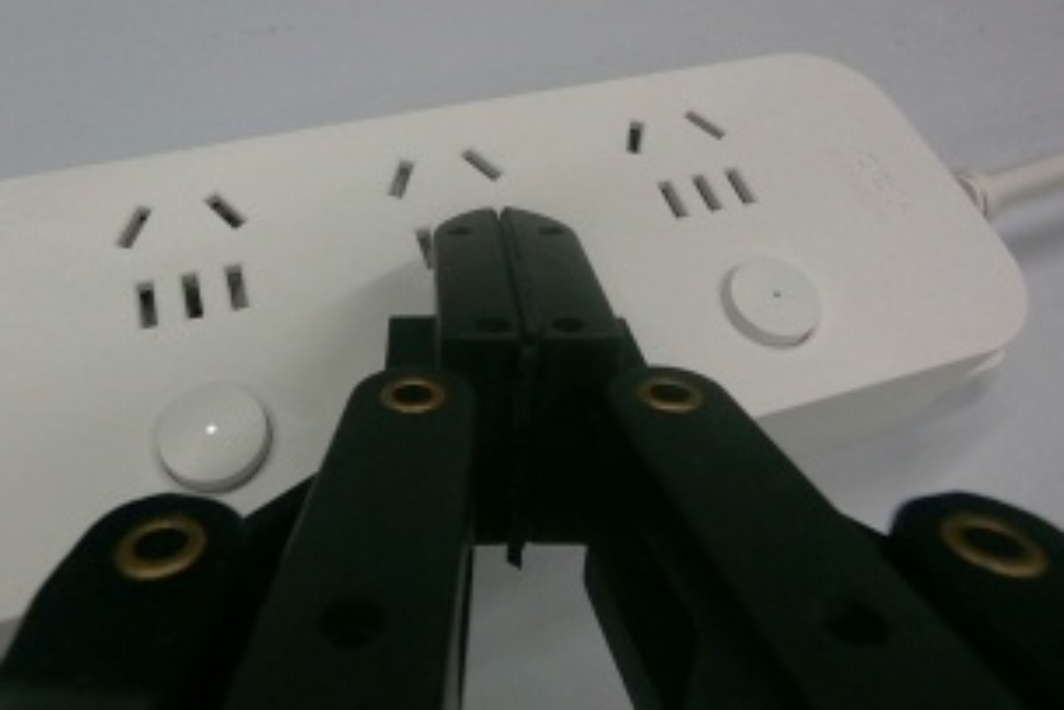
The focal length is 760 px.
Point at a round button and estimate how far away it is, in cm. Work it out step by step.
Pixel: (215, 435)
Edge pixels: (155, 438), (271, 438)
Size in pixels = 271 - 155 = 116 px
True size ~ 1.5 cm
Distance from the camera = focal length * true size / size in pixels = 760 * 1.5 / 116 = 9.8 cm
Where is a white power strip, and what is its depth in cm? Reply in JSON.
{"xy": [278, 330], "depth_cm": 10.9}
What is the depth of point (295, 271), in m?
0.114
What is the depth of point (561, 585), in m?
0.123
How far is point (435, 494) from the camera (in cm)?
6.2
